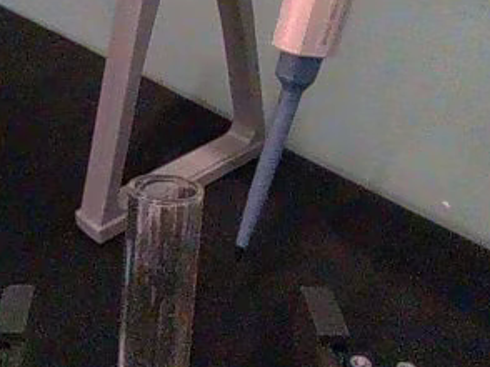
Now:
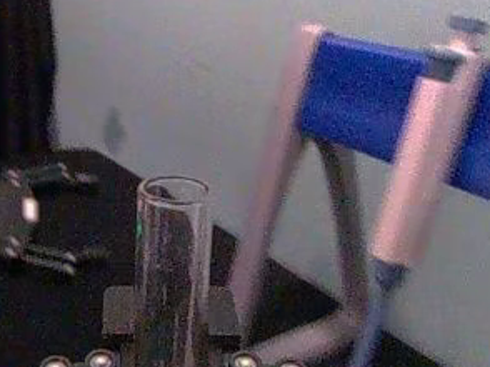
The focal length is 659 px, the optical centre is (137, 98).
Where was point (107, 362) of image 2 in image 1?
on the gripper
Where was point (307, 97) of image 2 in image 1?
out of view
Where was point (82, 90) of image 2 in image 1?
out of view
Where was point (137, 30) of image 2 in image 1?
out of view
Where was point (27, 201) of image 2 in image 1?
out of view
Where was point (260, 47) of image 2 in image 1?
out of view
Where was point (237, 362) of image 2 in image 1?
on the gripper
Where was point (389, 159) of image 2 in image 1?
out of view
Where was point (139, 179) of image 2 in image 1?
out of view
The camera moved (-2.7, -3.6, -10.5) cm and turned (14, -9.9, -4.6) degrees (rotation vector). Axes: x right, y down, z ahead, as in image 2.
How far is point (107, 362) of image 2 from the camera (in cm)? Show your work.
Same point in image 1: it moves with the camera, so can't triangulate
Depth ≈ 13.7 cm
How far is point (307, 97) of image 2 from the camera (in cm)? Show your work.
Same point in image 1: out of view, so can't triangulate
Depth ≈ 45.0 cm
